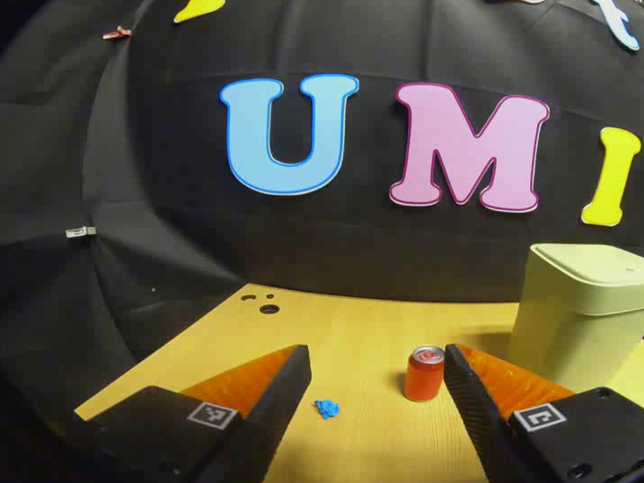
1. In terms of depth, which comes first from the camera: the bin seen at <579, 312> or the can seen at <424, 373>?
The bin.
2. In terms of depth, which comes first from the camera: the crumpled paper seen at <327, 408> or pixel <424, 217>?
The crumpled paper seen at <327, 408>.
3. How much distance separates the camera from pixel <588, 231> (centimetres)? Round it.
50 centimetres.
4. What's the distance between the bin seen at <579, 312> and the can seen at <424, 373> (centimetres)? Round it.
24 centimetres.
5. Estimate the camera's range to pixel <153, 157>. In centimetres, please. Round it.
69 centimetres.
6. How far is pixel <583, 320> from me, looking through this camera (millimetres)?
210 millimetres.
